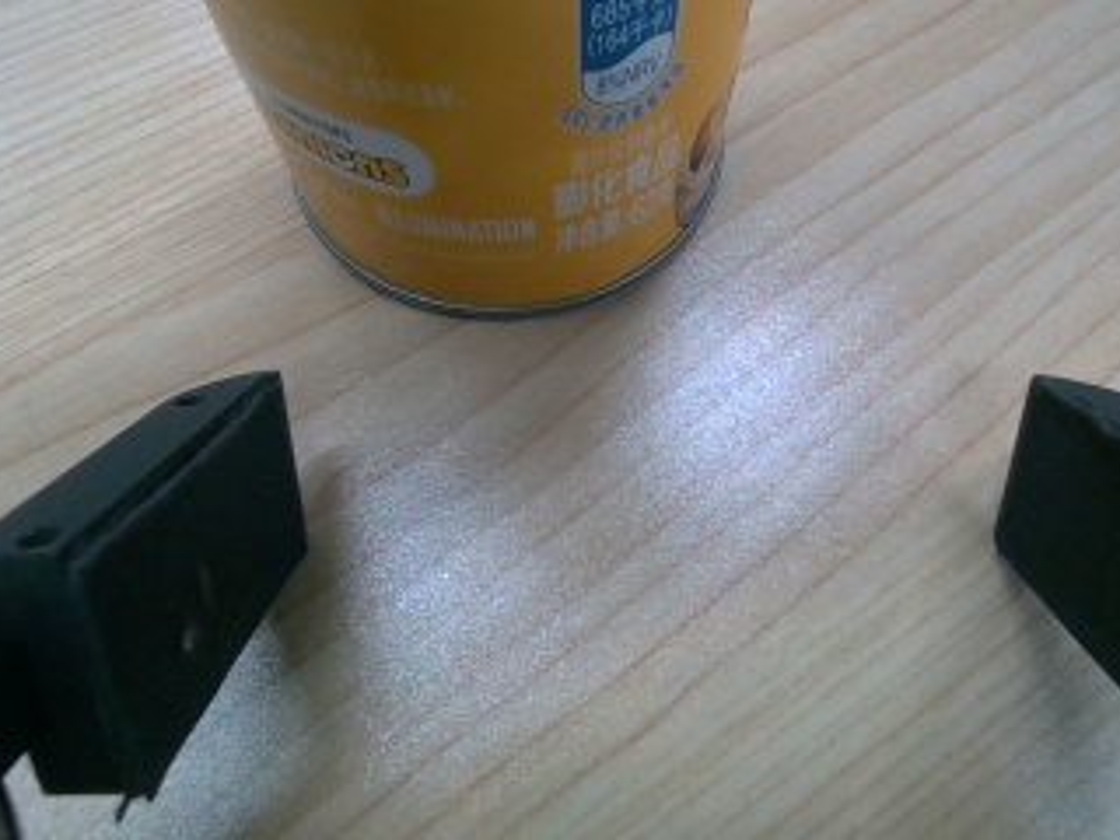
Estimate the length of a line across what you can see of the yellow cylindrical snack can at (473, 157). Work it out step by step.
Real size ≈ 5.9 cm
Edge pixels: (281, 157), (722, 157)
Size in the image = 722 − 281 = 441 px
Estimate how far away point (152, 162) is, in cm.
12.2
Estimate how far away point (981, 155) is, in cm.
12.6
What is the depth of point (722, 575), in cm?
9.7
